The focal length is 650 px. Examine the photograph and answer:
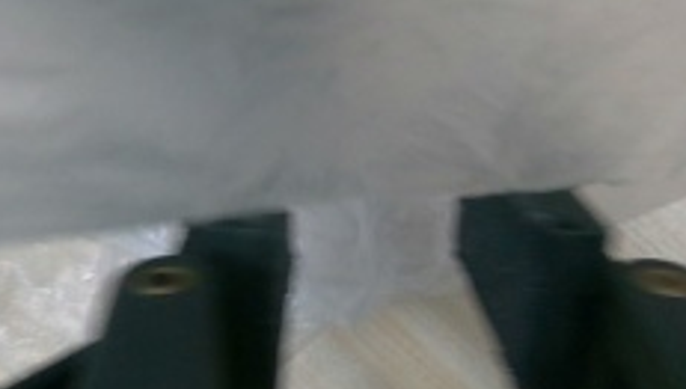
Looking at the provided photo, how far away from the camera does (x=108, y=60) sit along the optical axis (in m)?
0.155

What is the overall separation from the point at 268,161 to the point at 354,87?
0.088 ft

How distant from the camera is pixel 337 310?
0.474ft

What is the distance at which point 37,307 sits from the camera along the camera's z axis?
0.156 metres

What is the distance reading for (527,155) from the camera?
147 mm

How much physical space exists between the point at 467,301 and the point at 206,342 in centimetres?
9.1

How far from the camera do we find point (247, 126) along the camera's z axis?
0.154 m

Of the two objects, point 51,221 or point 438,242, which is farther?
point 51,221

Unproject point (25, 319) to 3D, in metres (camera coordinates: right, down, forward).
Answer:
(-0.078, 0.030, 0.156)

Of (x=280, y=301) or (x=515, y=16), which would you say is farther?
(x=515, y=16)

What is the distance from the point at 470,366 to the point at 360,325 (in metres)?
0.026

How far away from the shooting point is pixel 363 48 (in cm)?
15.5

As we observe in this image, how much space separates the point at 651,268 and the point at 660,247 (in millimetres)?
77

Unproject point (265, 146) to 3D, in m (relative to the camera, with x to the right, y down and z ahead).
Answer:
(-0.018, -0.011, 0.152)

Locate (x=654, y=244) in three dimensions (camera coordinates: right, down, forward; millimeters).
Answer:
(68, 11, 145)

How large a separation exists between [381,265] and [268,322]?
0.064 m

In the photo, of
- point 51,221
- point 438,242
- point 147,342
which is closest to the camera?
point 147,342

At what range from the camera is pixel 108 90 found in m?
0.155

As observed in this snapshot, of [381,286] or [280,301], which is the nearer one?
[280,301]

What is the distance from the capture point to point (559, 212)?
0.267 feet

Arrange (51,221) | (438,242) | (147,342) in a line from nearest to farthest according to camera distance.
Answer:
1. (147,342)
2. (438,242)
3. (51,221)

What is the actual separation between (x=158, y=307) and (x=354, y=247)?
7.6 cm

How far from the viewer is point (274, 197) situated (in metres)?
0.148
